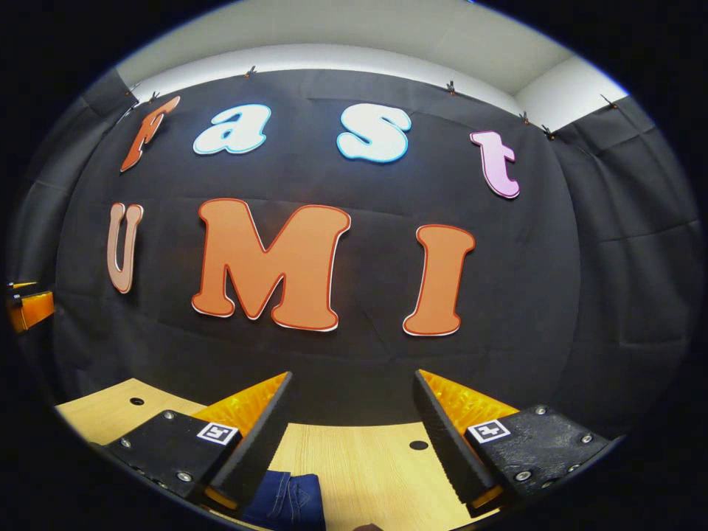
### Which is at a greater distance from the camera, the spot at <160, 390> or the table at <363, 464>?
spot at <160, 390>

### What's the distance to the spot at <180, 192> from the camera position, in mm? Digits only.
502

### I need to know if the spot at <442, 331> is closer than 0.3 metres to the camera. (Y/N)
N

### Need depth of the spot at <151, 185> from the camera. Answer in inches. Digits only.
20

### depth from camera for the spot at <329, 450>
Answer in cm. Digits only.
42

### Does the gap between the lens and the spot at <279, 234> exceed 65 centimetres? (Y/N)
N

